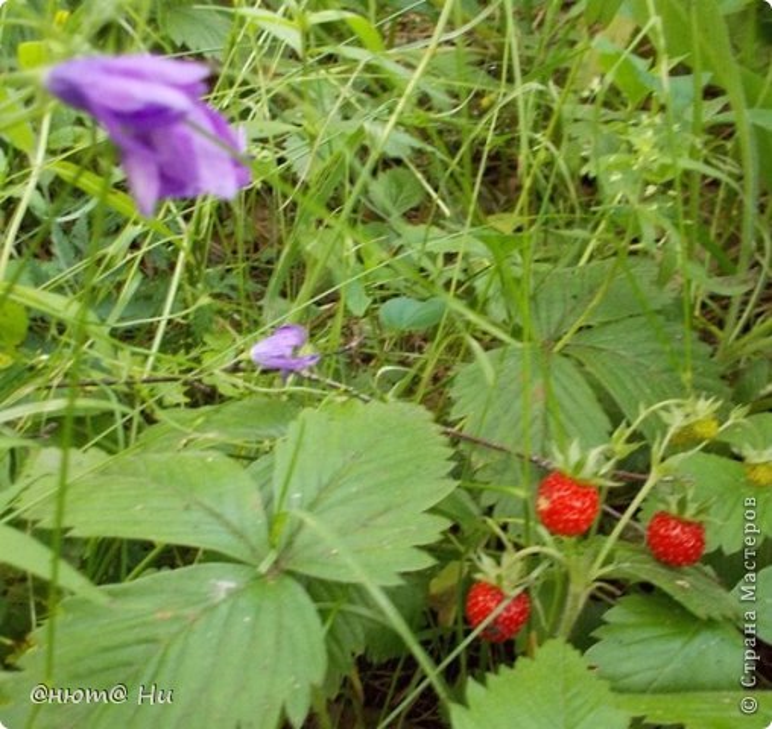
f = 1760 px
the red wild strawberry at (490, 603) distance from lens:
33.2 cm
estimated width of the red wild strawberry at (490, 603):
1.2 cm
